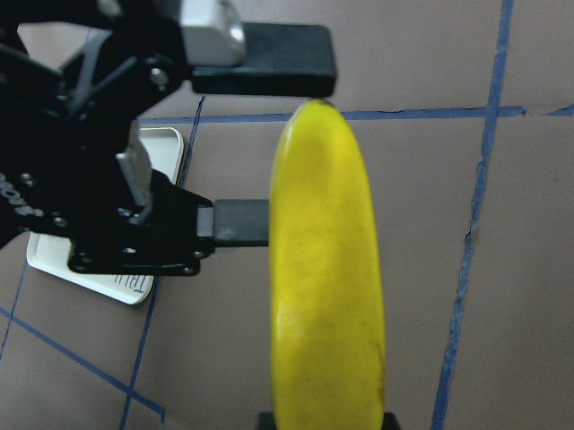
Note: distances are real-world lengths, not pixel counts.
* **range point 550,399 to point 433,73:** 30.7 centimeters
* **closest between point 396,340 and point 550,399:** point 550,399
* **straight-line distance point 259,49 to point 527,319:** 31.4 centimeters
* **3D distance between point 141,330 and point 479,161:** 48.4 centimeters
